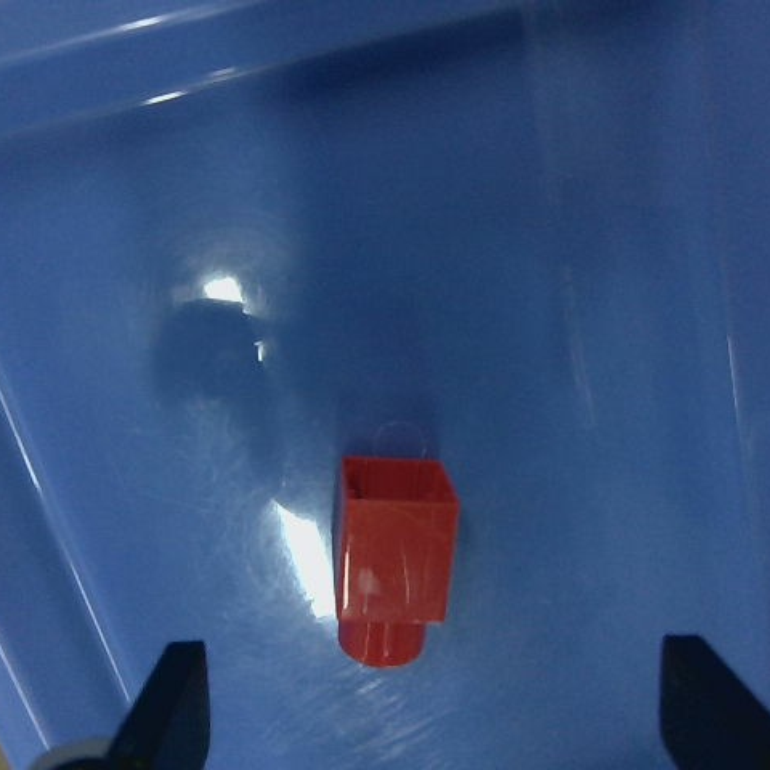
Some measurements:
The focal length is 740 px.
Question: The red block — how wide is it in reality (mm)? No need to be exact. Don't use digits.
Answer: thirty-three millimetres

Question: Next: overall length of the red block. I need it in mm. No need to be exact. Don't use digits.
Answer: sixty-two millimetres

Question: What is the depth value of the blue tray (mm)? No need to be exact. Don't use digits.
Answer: two hundred five millimetres

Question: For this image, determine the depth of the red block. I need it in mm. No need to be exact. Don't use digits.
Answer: two hundred five millimetres

